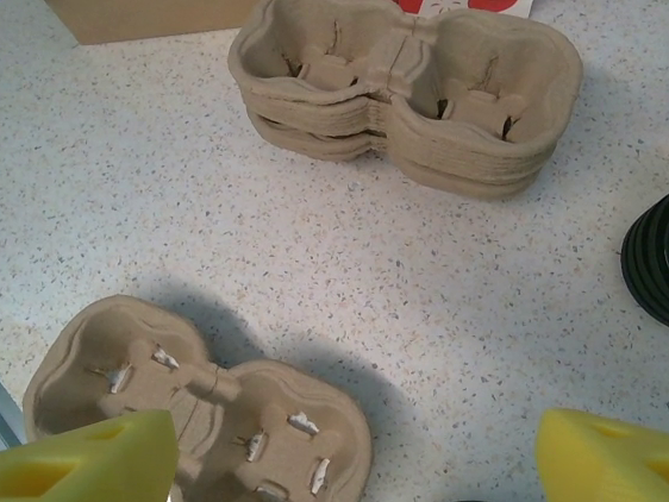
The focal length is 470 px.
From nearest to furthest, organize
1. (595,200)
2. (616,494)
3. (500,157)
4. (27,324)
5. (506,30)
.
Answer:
(616,494)
(500,157)
(506,30)
(595,200)
(27,324)

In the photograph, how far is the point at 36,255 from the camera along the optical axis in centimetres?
37.9

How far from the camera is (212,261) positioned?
13.97 inches

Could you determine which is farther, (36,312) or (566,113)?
(36,312)

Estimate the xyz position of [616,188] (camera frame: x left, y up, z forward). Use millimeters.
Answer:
(-206, 46, 333)

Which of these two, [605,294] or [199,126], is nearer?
[605,294]

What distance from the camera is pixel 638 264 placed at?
272mm

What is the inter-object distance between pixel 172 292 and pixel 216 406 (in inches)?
4.39

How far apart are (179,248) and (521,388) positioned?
0.266 m

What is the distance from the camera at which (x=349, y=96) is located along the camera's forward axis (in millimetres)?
277

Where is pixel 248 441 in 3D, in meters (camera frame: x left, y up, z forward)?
(0.055, -0.121, 0.294)

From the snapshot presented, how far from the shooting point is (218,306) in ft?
1.115

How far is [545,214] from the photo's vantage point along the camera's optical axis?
333 mm

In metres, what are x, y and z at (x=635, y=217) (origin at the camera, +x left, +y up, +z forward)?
(-0.214, 0.024, 0.323)

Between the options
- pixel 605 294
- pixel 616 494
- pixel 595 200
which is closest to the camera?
pixel 616 494

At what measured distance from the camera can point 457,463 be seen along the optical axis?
27.9 cm

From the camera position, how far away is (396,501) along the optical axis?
10.84 inches

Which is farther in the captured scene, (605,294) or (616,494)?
(605,294)

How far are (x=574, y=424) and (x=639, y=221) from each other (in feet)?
0.849

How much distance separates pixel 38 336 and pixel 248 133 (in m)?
0.225

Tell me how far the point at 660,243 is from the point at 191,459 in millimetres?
293

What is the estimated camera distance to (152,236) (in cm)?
37.0

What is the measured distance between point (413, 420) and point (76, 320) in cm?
22.4
